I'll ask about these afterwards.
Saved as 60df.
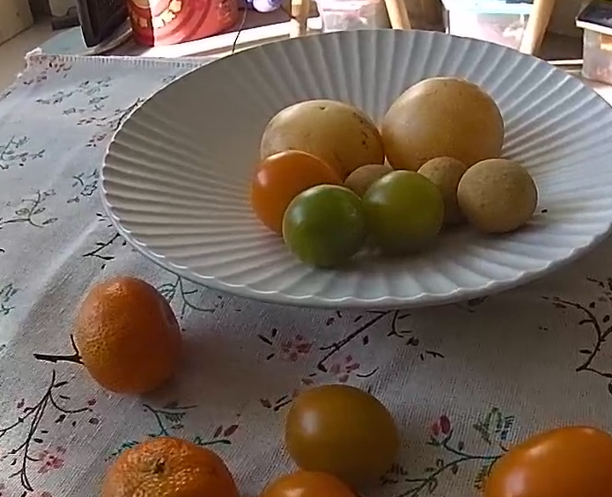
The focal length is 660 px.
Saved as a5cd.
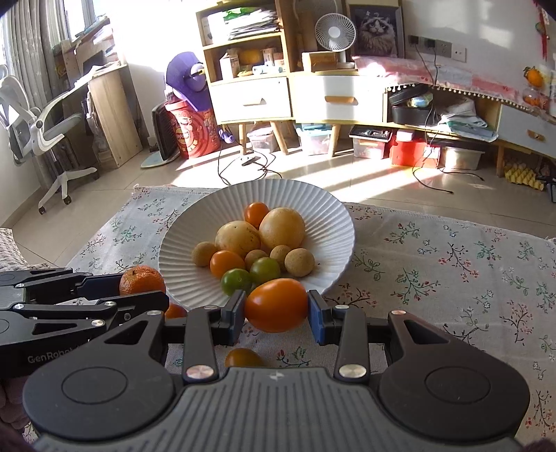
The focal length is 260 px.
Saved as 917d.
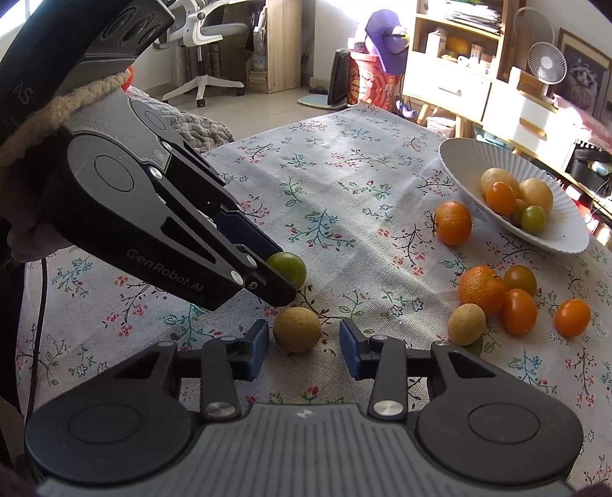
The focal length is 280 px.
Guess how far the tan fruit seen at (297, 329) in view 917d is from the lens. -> around 14.7 cm
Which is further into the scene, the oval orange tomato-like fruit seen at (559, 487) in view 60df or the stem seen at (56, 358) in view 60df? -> the stem
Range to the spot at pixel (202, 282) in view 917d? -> around 9.3 cm
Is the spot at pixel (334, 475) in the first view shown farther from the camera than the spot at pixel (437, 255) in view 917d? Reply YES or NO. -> NO
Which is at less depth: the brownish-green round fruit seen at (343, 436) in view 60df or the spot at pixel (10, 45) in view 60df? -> the brownish-green round fruit seen at (343, 436) in view 60df
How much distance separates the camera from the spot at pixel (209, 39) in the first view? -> around 136.4 cm
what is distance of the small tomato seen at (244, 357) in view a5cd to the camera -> around 18.5 cm
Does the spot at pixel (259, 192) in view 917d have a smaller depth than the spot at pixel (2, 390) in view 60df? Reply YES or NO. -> NO
